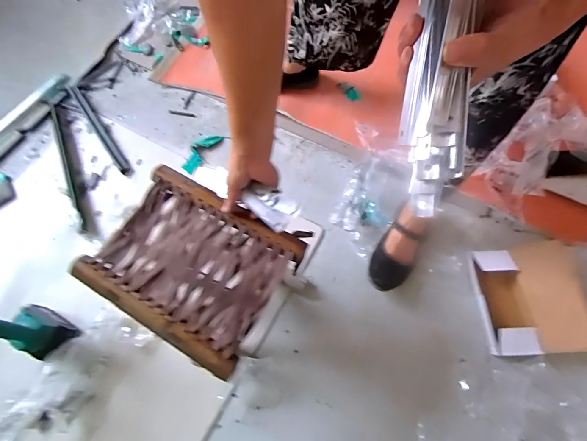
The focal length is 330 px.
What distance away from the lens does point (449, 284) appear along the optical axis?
75.6 cm

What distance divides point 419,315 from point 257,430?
419mm

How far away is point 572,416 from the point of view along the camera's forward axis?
626mm

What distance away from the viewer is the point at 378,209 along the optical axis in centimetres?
81.6

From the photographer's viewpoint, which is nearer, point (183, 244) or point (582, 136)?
point (183, 244)

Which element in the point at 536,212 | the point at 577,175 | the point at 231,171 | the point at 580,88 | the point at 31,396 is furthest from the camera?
the point at 580,88

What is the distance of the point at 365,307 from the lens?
76.3cm

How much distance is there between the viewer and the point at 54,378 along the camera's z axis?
65.8cm

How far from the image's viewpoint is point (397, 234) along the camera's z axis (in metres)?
0.755

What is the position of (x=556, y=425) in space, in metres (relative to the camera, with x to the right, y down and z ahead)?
(0.489, 0.382, 0.619)

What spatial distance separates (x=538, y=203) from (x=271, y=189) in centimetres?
79.6

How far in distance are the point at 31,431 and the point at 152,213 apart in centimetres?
53.4

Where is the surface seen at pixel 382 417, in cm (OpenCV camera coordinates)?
(17.9, 39.7, 66.9)

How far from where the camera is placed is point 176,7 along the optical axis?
4.058 feet

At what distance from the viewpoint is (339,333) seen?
0.744m

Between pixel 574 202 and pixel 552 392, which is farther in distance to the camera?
pixel 574 202

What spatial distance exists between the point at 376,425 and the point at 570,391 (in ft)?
1.271

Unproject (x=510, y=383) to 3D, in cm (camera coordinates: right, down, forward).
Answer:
(43.8, 32.8, 67.2)

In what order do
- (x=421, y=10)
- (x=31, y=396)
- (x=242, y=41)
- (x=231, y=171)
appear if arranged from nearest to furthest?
(x=421, y=10), (x=242, y=41), (x=231, y=171), (x=31, y=396)

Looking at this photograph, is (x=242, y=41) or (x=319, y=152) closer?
(x=242, y=41)

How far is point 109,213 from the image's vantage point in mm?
865

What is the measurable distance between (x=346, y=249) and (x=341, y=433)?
1.272 ft

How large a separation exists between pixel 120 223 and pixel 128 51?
0.654 meters
